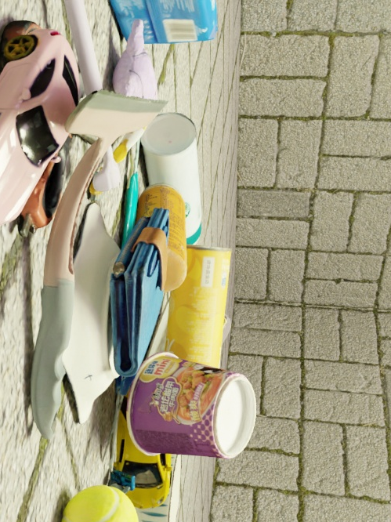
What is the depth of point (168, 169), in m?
0.90
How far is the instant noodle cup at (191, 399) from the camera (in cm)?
73.5
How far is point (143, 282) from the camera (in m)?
0.62
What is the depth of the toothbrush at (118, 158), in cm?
70.4
